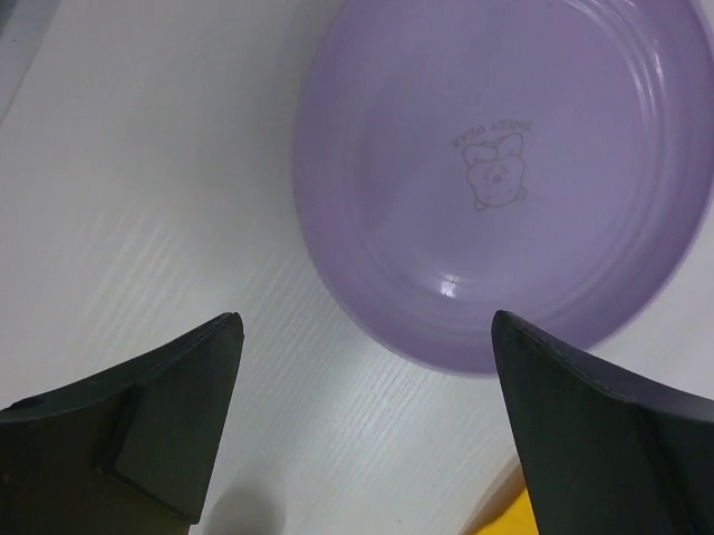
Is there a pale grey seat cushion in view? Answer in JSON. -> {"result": false}
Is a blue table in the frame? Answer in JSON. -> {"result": false}
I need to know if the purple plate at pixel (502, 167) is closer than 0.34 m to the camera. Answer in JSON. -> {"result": true}
